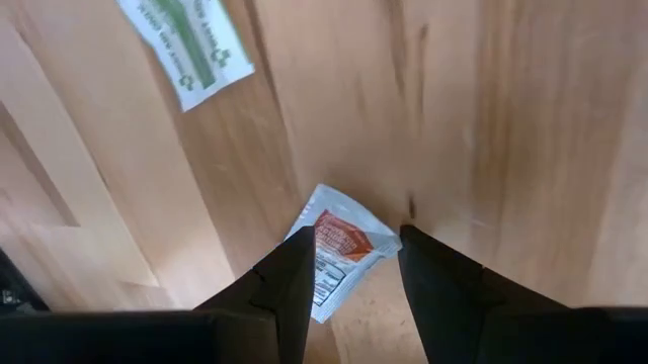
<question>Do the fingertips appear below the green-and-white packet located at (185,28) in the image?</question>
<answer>Yes.</answer>
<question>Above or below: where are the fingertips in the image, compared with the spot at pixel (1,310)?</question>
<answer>Above.</answer>
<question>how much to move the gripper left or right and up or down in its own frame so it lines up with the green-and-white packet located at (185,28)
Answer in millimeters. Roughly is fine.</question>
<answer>Left by 53 millimetres, up by 65 millimetres.</answer>
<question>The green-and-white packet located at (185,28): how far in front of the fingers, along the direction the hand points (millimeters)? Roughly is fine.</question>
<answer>11 millimetres.</answer>
